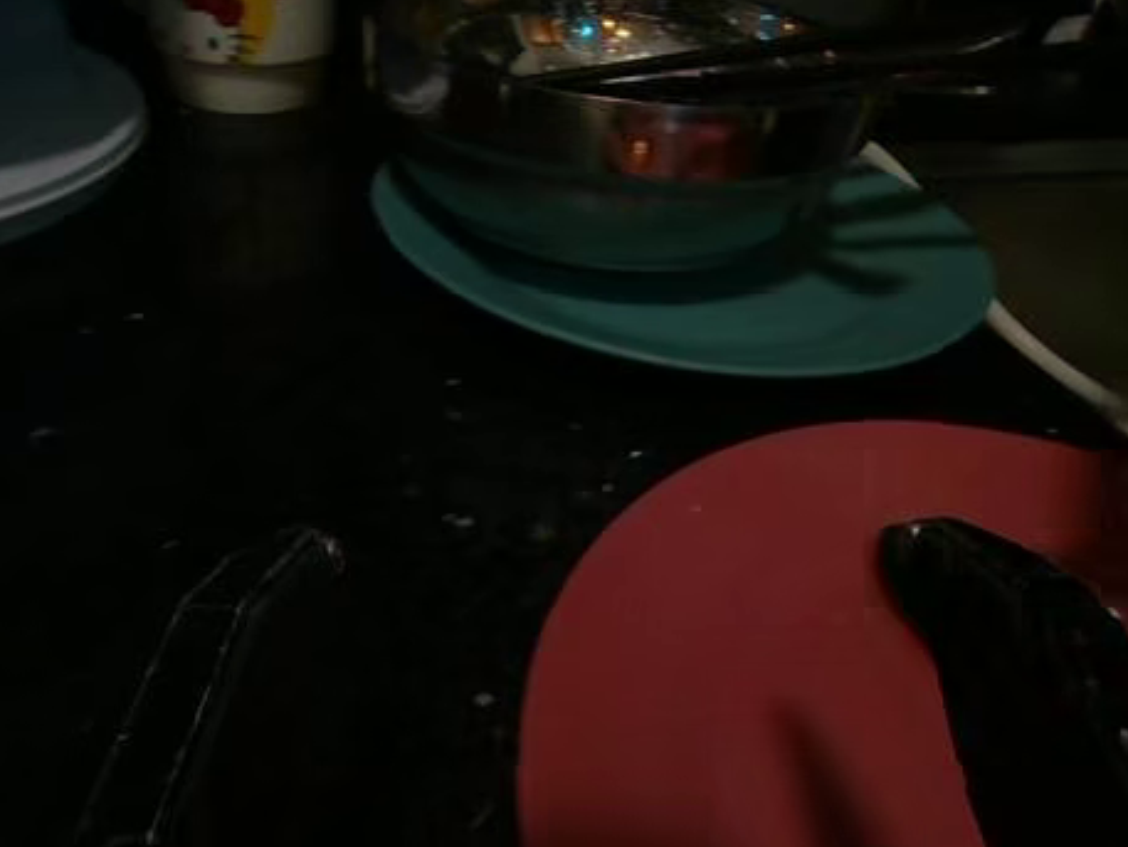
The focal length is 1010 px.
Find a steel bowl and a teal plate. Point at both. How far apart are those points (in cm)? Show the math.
Steel bowl: at (601, 181), depth: about 29.0 cm
Teal plate: at (879, 285), depth: about 35.7 cm
Offset in the image plane: about 10.4 cm
Depth offset = 35.7 - 29.0 = 6.7 cm
Total distance = sqrt(offset in the image plane^2 + depth offset^2) = sqrt(10.4^2 + 6.7^2) = 12.4 cm
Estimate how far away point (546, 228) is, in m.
0.307
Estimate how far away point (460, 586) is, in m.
0.225
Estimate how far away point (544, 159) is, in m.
0.287
